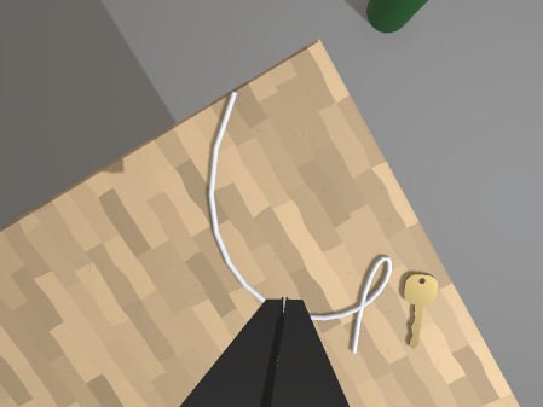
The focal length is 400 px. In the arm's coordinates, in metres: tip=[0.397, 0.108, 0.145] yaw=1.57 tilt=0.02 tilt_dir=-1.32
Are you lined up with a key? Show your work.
Key: at (419, 300)
Where the gripper would land: (301, 226)
Gap right in the image ~ 0.075 m
Gap up in the image ~ -0.046 m
Image right, in the arm's axes = (cos(yaw), sin(yaw)) = (cos(1.57), sin(1.57)) = (0.001, 1.000)
Image up, in the arm's axes = (-sin(yaw), cos(yaw)) = (-1.000, 0.001)
Move = gap right * image right + gap up * image up = 0.075 * (0.001, 1.000) + (-0.046) * (-1.000, 0.001) = (0.046, 0.075) m
Target = tip + move = (0.397, 0.108) + (0.046, 0.075) = (0.443, 0.183) m
Distance to move = sqrt(0.046**2 + 0.075**2) = 0.088 m
Lined up (within 0.02 m)? 0.088 >= 0.02, so no
